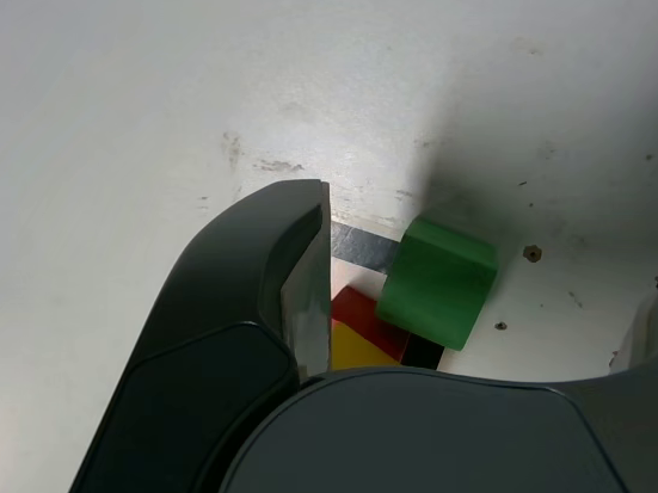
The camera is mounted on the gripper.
pixel (497,180) range from camera:
21 cm
distance from camera to pixel (106,49):
25 cm
pixel (214,183) z distance from camera:
25 cm
pixel (78,23) distance from lens:
25 cm
viewer distance to pixel (55,174):
28 cm
